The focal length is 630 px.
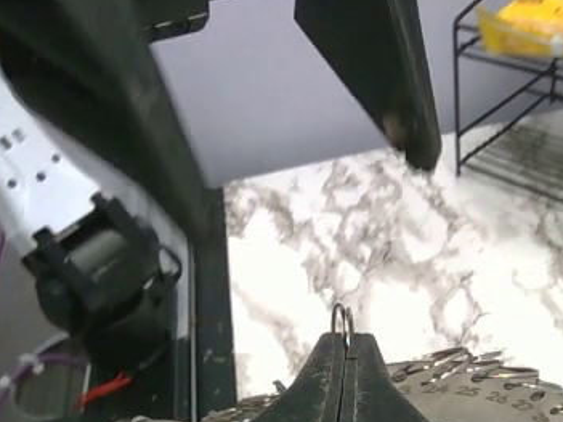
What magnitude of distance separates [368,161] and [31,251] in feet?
1.34

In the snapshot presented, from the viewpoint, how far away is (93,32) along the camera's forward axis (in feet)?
0.44

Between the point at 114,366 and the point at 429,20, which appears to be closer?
the point at 114,366

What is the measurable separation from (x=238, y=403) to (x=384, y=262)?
8.16 inches

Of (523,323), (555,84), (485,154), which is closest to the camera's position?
(523,323)

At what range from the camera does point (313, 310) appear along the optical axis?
1.841 feet

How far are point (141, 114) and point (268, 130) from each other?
63.5cm

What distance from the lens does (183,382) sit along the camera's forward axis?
52.3 cm

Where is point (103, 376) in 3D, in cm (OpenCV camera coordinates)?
(-14.6, 13.7, 53.7)

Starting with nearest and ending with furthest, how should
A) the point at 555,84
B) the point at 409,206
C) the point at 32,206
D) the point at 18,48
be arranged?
the point at 18,48 → the point at 32,206 → the point at 409,206 → the point at 555,84

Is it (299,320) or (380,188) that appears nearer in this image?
(299,320)

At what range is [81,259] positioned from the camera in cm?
45.5

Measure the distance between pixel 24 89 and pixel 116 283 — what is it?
309 mm

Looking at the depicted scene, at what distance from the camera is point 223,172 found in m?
0.80

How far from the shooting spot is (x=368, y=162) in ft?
2.44

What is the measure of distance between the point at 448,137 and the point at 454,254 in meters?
0.22

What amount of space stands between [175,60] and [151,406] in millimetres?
379

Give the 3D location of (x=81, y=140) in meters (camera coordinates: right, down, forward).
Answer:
(-0.050, -0.018, 0.171)

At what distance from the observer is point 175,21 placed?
7.77 inches

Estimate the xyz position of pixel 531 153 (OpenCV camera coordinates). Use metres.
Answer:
(0.281, -0.066, 0.685)

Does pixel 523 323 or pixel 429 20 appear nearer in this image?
pixel 523 323

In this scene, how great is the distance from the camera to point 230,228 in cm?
69.2

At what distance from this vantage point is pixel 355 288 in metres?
0.57
